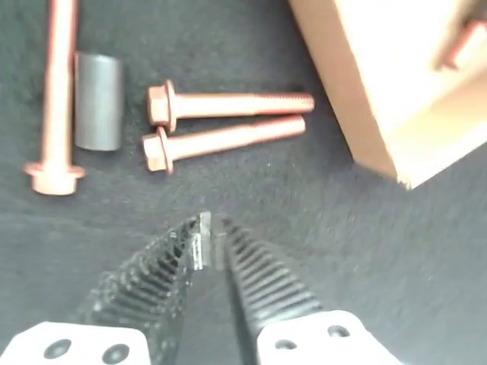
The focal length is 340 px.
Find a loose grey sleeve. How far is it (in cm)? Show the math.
Pixel: (100, 101)
Opposite edges: (74, 101), (123, 101)
Size in the image = 123 - 74 = 49 px
Physical size ≈ 1.7 cm
Depth = focal length · physical size / size in the image = 340 · 1.7 / 49 = 11.8 cm
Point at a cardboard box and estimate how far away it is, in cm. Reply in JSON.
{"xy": [380, 84], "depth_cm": 15.8}
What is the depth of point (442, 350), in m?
0.211
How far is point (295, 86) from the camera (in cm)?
14.8
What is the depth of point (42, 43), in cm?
12.8
